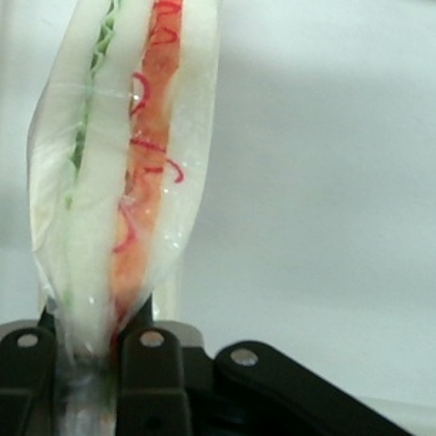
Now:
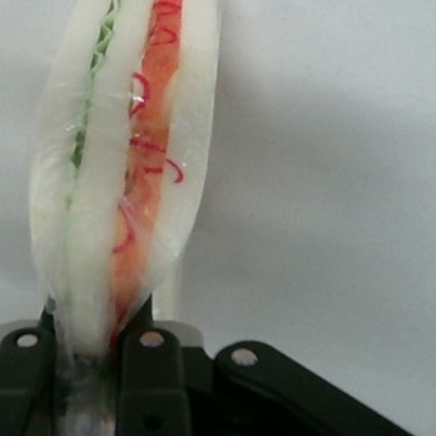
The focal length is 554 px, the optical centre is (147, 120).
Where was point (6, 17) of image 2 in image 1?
hidden
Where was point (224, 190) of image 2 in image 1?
[361, 223]
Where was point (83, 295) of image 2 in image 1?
moved
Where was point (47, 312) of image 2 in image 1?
on the gripper
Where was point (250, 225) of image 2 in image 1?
[383, 248]
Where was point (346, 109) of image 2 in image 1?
out of view
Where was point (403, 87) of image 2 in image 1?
out of view
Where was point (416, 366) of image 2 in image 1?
out of view
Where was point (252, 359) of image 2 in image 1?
on the gripper
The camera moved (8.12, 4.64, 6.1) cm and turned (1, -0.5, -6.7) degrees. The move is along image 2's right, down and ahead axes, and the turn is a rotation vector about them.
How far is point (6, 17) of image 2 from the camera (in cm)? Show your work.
Same point in image 1: hidden, so can't triangulate
Depth ≈ 23.4 cm
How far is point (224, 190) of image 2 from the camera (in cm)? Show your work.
Same point in image 1: (361, 223)
Lens distortion: small
Corrected for the turn = (361, 223) rotated by (-1, 0.5, 6.7) degrees = (353, 258)
Disparity in x = 353 - 224 = 129 px
Pixels from centre = 353 - 147 = 206 px
Depth = (focal length * move right - pixels from centre * move ahead) / disparity = (554 * 8.12 - 206 * 6.1) / 129 = (4498.48 - 1256.6) / 129 = 3241.88 / 129 = 25.1 cm
